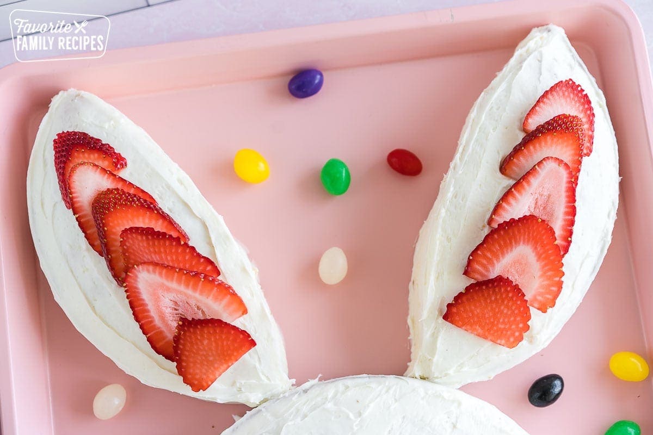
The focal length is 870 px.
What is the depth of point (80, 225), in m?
0.45
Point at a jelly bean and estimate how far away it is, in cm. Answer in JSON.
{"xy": [629, 366], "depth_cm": 46.2}
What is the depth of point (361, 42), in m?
0.48
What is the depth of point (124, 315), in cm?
45.0
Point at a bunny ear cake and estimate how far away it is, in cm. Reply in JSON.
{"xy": [516, 218], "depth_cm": 43.5}
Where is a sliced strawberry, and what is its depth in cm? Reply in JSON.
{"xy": [176, 300], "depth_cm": 43.6}
